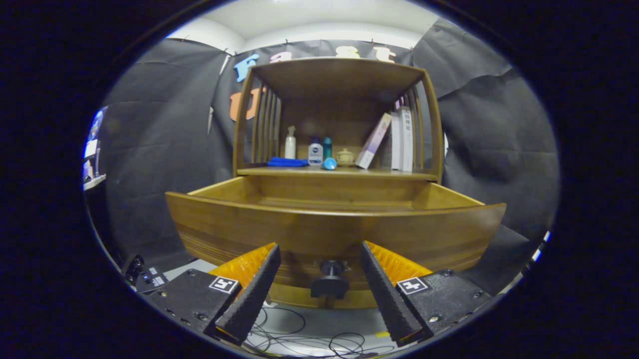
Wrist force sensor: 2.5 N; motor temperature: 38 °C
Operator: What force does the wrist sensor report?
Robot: The wrist sensor reports a force of 2.5 N.
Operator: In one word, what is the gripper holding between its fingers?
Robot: Nothing
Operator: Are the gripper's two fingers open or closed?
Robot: The gripper is open.
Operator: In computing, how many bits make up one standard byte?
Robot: A standard byte is made up of eight bits.
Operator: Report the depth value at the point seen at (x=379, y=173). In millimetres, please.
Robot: around 380 millimeters
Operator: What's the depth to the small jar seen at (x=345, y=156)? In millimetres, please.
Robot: around 625 millimeters
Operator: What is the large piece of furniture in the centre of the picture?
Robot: It is a wooden cabinet with an open shelf and a drawer.
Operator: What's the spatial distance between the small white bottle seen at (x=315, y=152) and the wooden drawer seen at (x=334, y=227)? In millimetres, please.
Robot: around 558 millimeters
